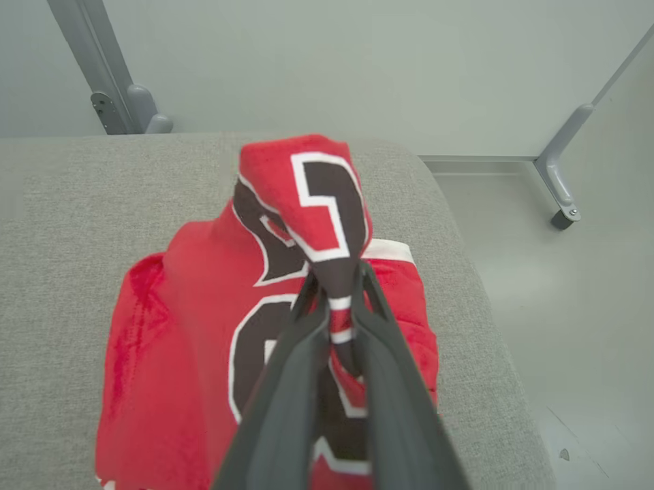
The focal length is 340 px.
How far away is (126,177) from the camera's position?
1.073ft

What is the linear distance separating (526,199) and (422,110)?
0.39 meters

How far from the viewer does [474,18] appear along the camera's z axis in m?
0.59

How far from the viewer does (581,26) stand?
2.045 ft

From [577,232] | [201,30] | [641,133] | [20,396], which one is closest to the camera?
[20,396]

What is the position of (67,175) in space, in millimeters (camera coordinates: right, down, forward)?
(-252, -67, 320)

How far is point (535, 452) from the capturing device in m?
0.24

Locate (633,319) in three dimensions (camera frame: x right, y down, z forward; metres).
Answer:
(0.639, 0.156, 0.680)

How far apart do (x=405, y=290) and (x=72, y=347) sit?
0.24 meters

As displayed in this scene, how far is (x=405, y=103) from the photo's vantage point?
715 mm

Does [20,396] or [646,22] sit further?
[646,22]

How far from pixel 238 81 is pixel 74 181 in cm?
39.7

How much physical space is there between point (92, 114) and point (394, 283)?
66.9cm

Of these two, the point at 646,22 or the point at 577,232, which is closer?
the point at 646,22

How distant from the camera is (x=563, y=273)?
0.73 meters

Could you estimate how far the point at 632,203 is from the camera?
881mm

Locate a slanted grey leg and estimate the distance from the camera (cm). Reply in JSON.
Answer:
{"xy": [556, 178], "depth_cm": 88.0}

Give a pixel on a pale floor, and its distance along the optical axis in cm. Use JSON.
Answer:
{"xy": [642, 286], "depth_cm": 72.8}

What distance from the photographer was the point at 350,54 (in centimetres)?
61.0
